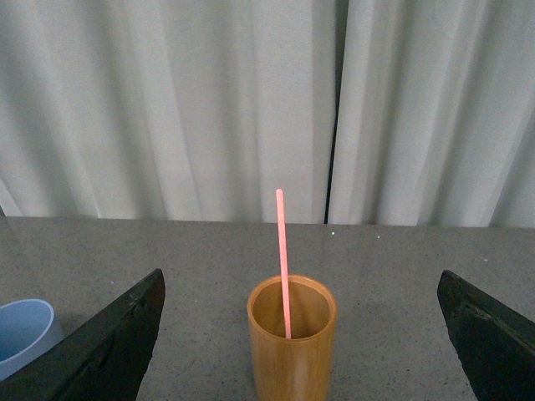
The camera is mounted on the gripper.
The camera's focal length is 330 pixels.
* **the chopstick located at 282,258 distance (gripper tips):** 21.6 centimetres
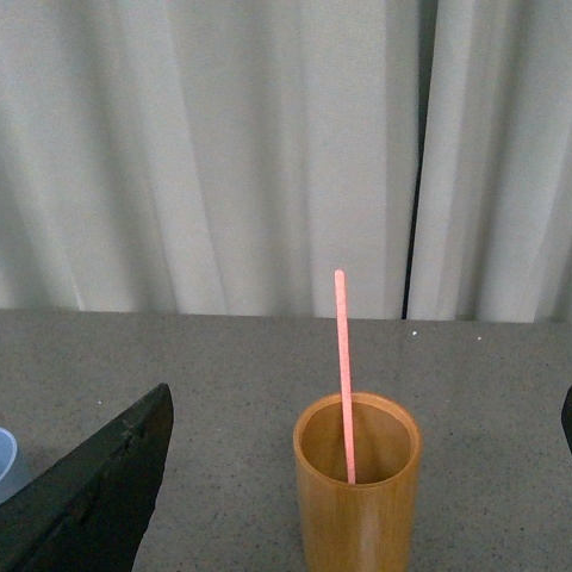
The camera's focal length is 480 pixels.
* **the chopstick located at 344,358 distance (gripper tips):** 21.4 centimetres
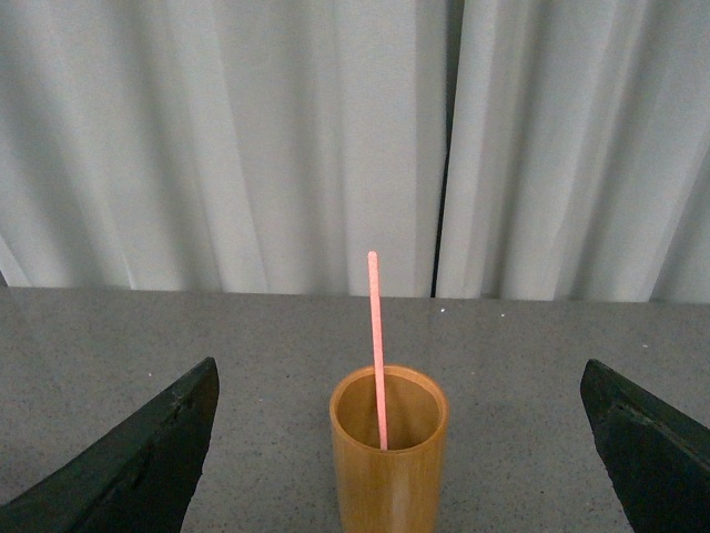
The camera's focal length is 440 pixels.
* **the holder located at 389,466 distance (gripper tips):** 19.6 centimetres
